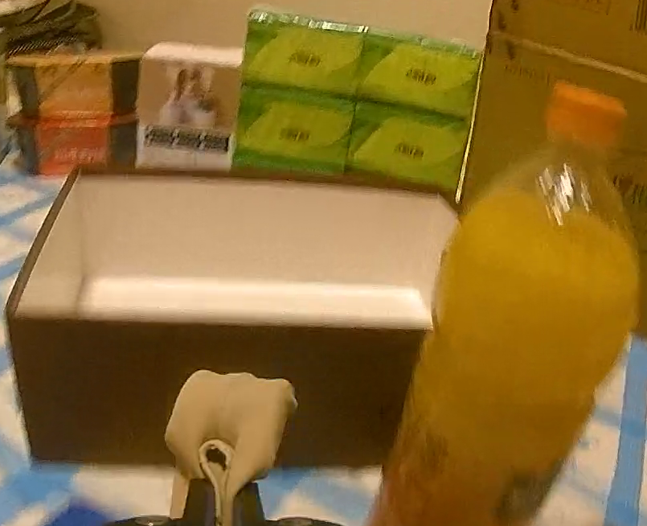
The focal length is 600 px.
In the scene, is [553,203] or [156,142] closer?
[553,203]

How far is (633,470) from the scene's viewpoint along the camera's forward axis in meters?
0.42

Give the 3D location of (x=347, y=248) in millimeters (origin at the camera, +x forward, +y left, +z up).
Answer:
(579, -23, 15)

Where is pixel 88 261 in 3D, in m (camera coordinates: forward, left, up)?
(0.532, 0.219, 0.005)

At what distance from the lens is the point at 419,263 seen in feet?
1.97

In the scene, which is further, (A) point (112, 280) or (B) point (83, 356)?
(A) point (112, 280)

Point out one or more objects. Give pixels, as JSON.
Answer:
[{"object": "open brown box", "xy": [236, 302]}]

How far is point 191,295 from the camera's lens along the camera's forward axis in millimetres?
547

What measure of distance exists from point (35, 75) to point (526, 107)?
60.8cm

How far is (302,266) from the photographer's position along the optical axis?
1.900 feet

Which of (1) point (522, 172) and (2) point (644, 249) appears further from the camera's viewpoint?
(2) point (644, 249)

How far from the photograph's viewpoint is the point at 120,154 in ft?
2.60

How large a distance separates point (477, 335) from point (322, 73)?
1.624 ft

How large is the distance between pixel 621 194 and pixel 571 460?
29.7 cm

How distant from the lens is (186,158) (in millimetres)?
738

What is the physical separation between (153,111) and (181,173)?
0.24m

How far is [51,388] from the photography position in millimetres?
307

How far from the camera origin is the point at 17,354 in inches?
11.51
